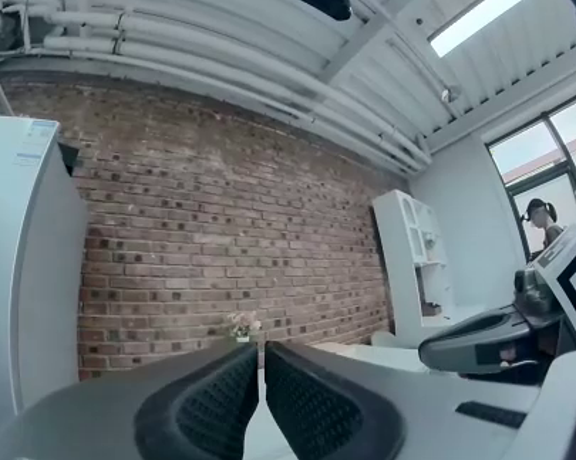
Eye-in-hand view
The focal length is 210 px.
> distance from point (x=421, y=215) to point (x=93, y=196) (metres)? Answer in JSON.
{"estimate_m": 2.82}
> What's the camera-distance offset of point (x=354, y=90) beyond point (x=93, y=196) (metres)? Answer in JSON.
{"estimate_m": 1.16}
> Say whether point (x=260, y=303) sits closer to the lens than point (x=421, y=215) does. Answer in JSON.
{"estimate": true}
